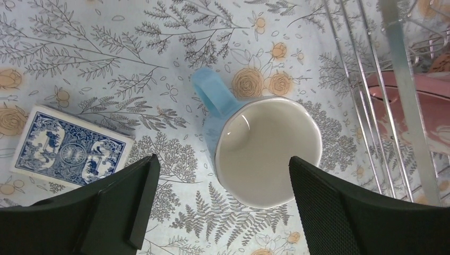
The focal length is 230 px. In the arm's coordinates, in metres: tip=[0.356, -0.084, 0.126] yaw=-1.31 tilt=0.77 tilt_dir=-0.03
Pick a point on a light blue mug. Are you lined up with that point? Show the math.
Light blue mug: pixel (261, 130)
Where the gripper would land if lowered straight down: (221, 157)
Offset right in the picture ≈ 0.063 m
Offset up in the picture ≈ 0.006 m
Picture right, in the arm's axes = (cos(yaw), sin(yaw)) = (cos(-1.31), sin(-1.31)) = (0.258, -0.966)
Picture up, in the arm's axes = (-sin(yaw), cos(yaw)) = (0.966, 0.258)
Move = offset right × picture right + offset up × picture up = 0.063 × (0.258, -0.966) + 0.006 × (0.966, 0.258) = (0.022, -0.059) m
Goal = tip + move = (0.356, -0.084) + (0.022, -0.059) = (0.378, -0.143) m
Distance to move = √(0.022² + (-0.059)²) = 0.063 m
Lined up (within 0.02 m)? 0.063 ≥ 0.02, so no
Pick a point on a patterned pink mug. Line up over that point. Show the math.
Patterned pink mug: pixel (433, 82)
Where the gripper would land if lowered straight down: (221, 157)
Offset right in the picture ≈ 0.200 m
Offset up in the picture ≈ 0.054 m
Picture right, in the arm's axes = (cos(yaw), sin(yaw)) = (cos(-1.31), sin(-1.31)) = (0.258, -0.966)
Picture up, in the arm's axes = (-sin(yaw), cos(yaw)) = (0.966, 0.258)
Move = offset right × picture right + offset up × picture up = 0.200 × (0.258, -0.966) + 0.054 × (0.966, 0.258) = (0.104, -0.179) m
Goal = tip + move = (0.356, -0.084) + (0.104, -0.179) = (0.460, -0.263) m
Distance to move = √(0.104² + (-0.179)²) = 0.207 m
Lined up before moving (within 0.02 m)? 0.207 ≥ 0.02, so no
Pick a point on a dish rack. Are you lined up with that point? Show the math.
Dish rack: pixel (425, 49)
Where the gripper would land if lowered straight down: (221, 157)
Offset right in the picture ≈ 0.332 m
Offset up in the picture ≈ 0.111 m
Picture right, in the arm's axes = (cos(yaw), sin(yaw)) = (cos(-1.31), sin(-1.31)) = (0.258, -0.966)
Picture up, in the arm's axes = (-sin(yaw), cos(yaw)) = (0.966, 0.258)
Move = offset right × picture right + offset up × picture up = 0.332 × (0.258, -0.966) + 0.111 × (0.966, 0.258) = (0.193, -0.292) m
Goal = tip + move = (0.356, -0.084) + (0.193, -0.292) = (0.549, -0.376) m
Distance to move = √(0.193² + (-0.292)²) = 0.350 m
Lined up (within 0.02 m)? 0.350 ≥ 0.02, so no
